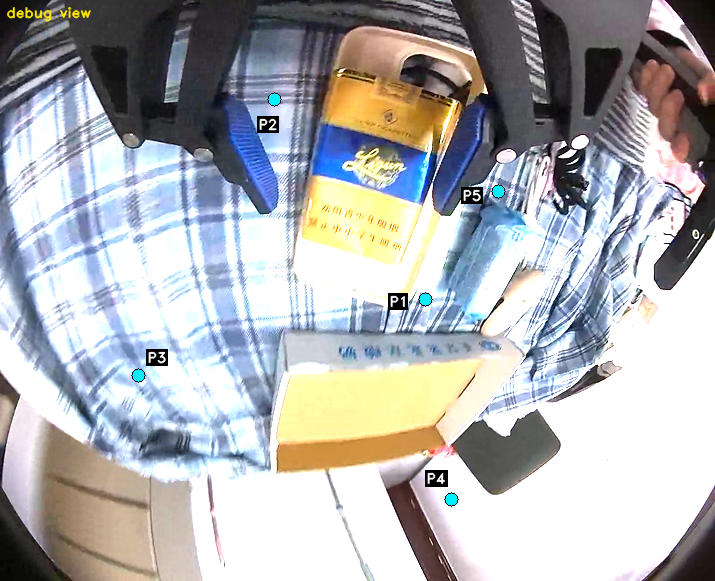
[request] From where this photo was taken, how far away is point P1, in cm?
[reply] 20.6
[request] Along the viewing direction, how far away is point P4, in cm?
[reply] 230.9
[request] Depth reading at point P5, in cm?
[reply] 17.7
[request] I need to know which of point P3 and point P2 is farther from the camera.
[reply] point P3
